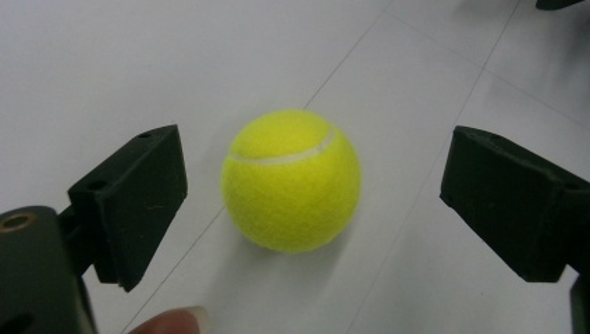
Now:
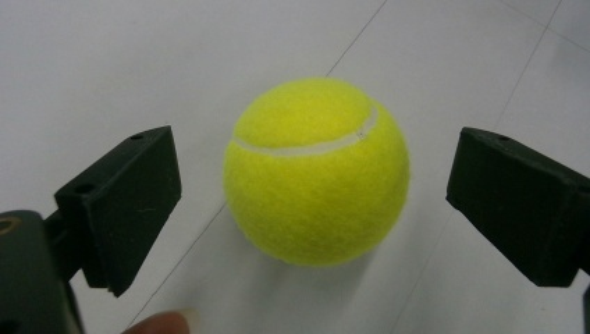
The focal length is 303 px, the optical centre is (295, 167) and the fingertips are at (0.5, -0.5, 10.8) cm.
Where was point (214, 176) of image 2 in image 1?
[213, 187]
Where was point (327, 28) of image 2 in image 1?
[305, 69]
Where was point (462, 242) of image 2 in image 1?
[417, 239]
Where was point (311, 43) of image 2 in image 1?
[292, 81]
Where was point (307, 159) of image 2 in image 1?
[282, 166]
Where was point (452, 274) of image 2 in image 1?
[409, 266]
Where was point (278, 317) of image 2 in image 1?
[265, 300]
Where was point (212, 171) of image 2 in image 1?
[211, 183]
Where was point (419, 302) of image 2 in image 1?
[382, 288]
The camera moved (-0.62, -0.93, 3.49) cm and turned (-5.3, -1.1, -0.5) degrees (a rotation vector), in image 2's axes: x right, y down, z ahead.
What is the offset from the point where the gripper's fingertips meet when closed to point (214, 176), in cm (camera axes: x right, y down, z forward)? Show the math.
Match in image 1: (213, 187)
Lens distortion: small
Corrected for the turn = (213, 187) rotated by (5.3, 1.1, 0.5) degrees = (219, 158)
Shift in y = 158 - 176 = -18 px
Pixels from centre = 158 - 167 = -9 px
Depth = (focal length × move down - pixels from centre × move ahead) / shift = (303 × (-0.93) - (-9) × 3.49) / (-18) = (-281.79 - (-31.41)) / (-18) = -250.38 / (-18) = 13.9 cm
Right of the camera = (x - centre x) × depth / focal length = (214 - 295) × 13.9 / 303 = -3.7 cm
Down from the camera = (y - centre y) × depth / focal length = (176 - 167) × 13.9 / 303 = 0.4 cm
Offset = (right, down, depth) - fingertips = (-3.7, 0.4, 13.9) - (0.5, -0.5, 10.8) = (-4.2, 0.9, 3.1) cm
If I closed now, would that point be between the fingertips? no
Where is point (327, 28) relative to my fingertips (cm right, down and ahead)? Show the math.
Match in image 1: (305, 69)
Lens distortion: small
Corrected for the turn = (305, 69) rotated by (5.3, 1.1, 0.5) degrees = (312, 37)
Shift in x = 312 - 327 = -15 px
Pixels from centre = 312 - 295 = 17 px
Depth = (focal length × move right - pixels from centre × move ahead) / shift = (303 × (-0.62) - 17 × 3.49) / (-15) = (-187.86 - 59.33) / (-15) = -247.19 / (-15) = 16.5 cm
Right of the camera = (x - centre x) × depth / focal length = (327 - 295) × 16.5 / 303 = 1.7 cm
Down from the camera = (y - centre y) × depth / focal length = (28 - 167) × 16.5 / 303 = -7.6 cm
Offset = (right, down, depth) - fingertips = (1.7, -7.6, 16.5) - (0.5, -0.5, 10.8) = (1.2, -7.1, 5.7) cm
If I closed now, would that point be between the fingertips? no
